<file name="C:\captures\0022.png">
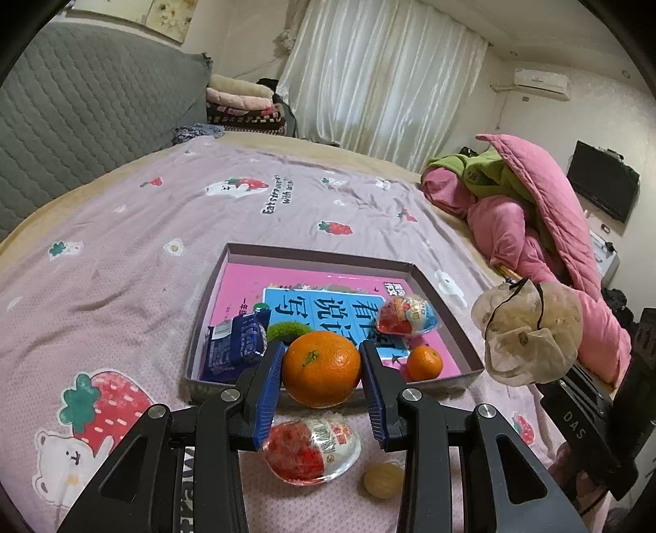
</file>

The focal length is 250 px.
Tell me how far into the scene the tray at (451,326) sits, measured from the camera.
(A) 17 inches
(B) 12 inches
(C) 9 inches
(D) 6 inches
B
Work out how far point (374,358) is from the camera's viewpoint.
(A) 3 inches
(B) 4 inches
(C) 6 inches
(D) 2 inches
B
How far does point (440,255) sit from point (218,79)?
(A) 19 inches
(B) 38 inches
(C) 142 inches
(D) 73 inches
D
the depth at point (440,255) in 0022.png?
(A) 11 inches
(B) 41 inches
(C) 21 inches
C
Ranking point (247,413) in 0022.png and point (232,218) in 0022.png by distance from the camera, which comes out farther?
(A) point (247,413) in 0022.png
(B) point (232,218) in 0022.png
B
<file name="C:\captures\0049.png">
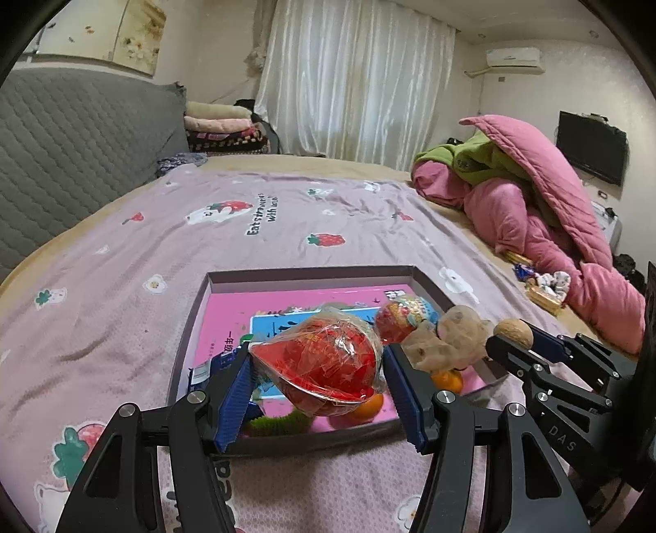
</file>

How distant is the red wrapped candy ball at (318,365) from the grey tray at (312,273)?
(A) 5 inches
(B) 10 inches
B
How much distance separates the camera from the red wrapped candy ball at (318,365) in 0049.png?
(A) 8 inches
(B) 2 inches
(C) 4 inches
C
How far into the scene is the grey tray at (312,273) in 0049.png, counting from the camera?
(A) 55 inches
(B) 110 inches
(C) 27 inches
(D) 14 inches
D
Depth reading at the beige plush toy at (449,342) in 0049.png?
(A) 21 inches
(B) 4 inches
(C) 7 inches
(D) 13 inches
C
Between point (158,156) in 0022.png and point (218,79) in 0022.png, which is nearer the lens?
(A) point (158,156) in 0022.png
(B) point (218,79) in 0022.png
A
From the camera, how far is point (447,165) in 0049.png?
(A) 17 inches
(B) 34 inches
B
